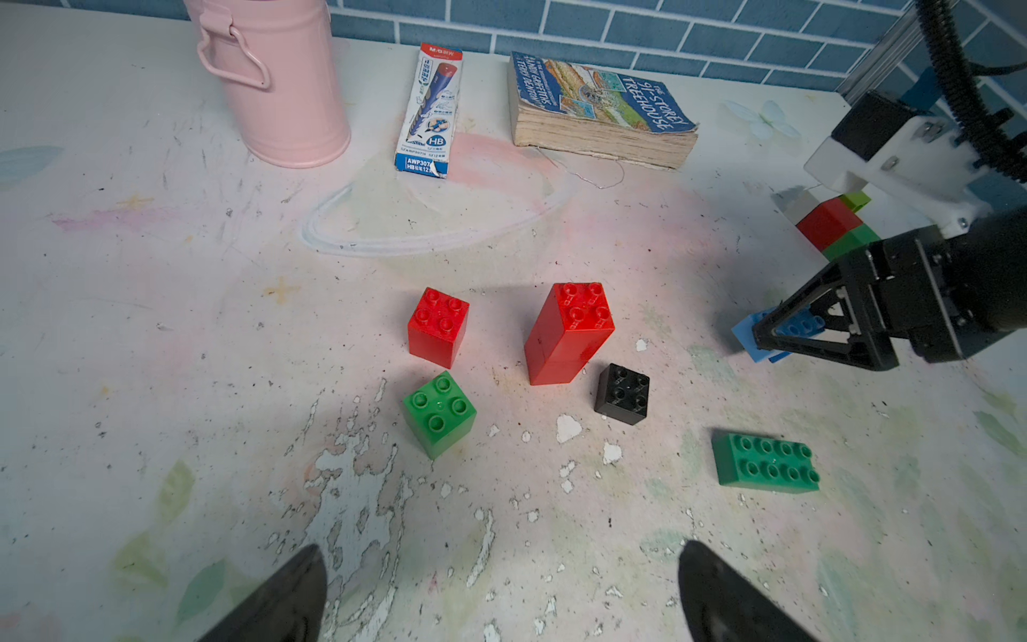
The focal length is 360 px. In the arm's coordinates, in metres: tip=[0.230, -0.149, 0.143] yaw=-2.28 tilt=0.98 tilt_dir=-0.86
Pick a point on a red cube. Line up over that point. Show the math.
Red cube: at (437, 325)
Going straight down, the gripper lands at: (453, 550)
Offset right in the image: about -0.021 m
Offset up in the image: about 0.121 m
Image right, in the arm's axes = (cos(yaw), sin(yaw)) = (cos(-2.28), sin(-2.28)) = (-0.651, -0.759)
Image up, in the arm's axes = (-sin(yaw), cos(yaw)) = (0.759, -0.651)
Move = offset right * image right + offset up * image up = -0.021 * (-0.651, -0.759) + 0.121 * (0.759, -0.651) = (0.106, -0.063) m
New position = tip + move = (0.230, -0.149) + (0.106, -0.063) = (0.336, -0.212) m
Distance to move = sqrt(0.106^2 + (-0.063)^2) = 0.123 m
Lined up to begin with (within 0.02 m)? 0.123 >= 0.02, so no
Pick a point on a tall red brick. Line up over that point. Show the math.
Tall red brick: at (571, 333)
Going straight down, the gripper lands at: (453, 550)
Offset right in the image: about 0.055 m
Offset up in the image: about 0.104 m
Image right, in the arm's axes = (cos(yaw), sin(yaw)) = (cos(-2.28), sin(-2.28)) = (-0.651, -0.759)
Image up, in the arm's axes = (-sin(yaw), cos(yaw)) = (0.759, -0.651)
Move = offset right * image right + offset up * image up = 0.055 * (-0.651, -0.759) + 0.104 * (0.759, -0.651) = (0.043, -0.109) m
New position = tip + move = (0.230, -0.149) + (0.043, -0.109) = (0.273, -0.258) m
Distance to move = sqrt(0.043^2 + (-0.109)^2) = 0.117 m
Lined up to begin with (within 0.02 m)? 0.117 >= 0.02, so no
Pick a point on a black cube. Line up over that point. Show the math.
Black cube: at (621, 394)
Going straight down, the gripper lands at: (453, 550)
Offset right in the image: about 0.113 m
Offset up in the image: about 0.091 m
Image right, in the arm's axes = (cos(yaw), sin(yaw)) = (cos(-2.28), sin(-2.28)) = (-0.651, -0.759)
Image up, in the arm's axes = (-sin(yaw), cos(yaw)) = (0.759, -0.651)
Move = offset right * image right + offset up * image up = 0.113 * (-0.651, -0.759) + 0.091 * (0.759, -0.651) = (-0.004, -0.145) m
New position = tip + move = (0.230, -0.149) + (-0.004, -0.145) = (0.226, -0.294) m
Distance to move = sqrt((-0.004)^2 + (-0.145)^2) = 0.145 m
Lined up to begin with (within 0.02 m)? 0.145 >= 0.02, so no
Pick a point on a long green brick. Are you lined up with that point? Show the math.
Long green brick: at (766, 461)
Going straight down, the gripper lands at: (453, 550)
Offset right in the image: about 0.220 m
Offset up in the image: about 0.051 m
Image right, in the arm's axes = (cos(yaw), sin(yaw)) = (cos(-2.28), sin(-2.28)) = (-0.651, -0.759)
Image up, in the arm's axes = (-sin(yaw), cos(yaw)) = (0.759, -0.651)
Move = offset right * image right + offset up * image up = 0.220 * (-0.651, -0.759) + 0.051 * (0.759, -0.651) = (-0.105, -0.200) m
New position = tip + move = (0.230, -0.149) + (-0.105, -0.200) = (0.125, -0.349) m
Distance to move = sqrt((-0.105)^2 + (-0.200)^2) = 0.226 m
Lined up (within 0.02 m)? 0.226 >= 0.02, so no
